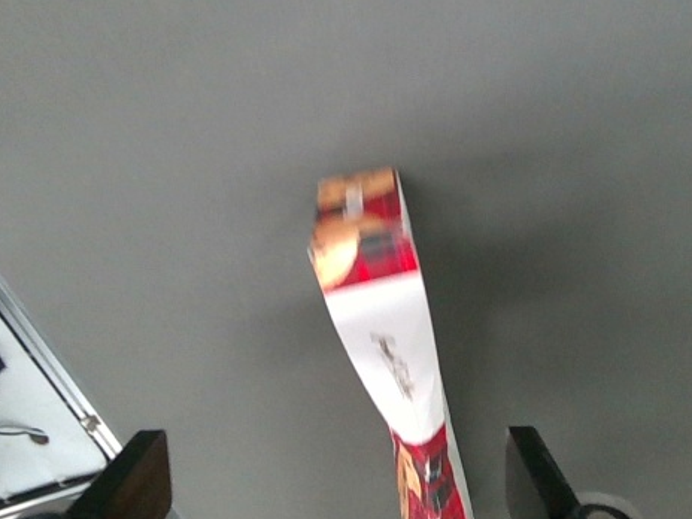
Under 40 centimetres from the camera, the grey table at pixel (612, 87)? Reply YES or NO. YES
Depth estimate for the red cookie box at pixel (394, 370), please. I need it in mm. around 235 millimetres
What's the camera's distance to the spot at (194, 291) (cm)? around 33.5 centimetres
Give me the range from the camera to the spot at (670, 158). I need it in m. around 0.280 metres
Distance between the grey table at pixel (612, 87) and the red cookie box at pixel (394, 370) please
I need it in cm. around 17.0 centimetres
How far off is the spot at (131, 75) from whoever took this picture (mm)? around 286 millimetres
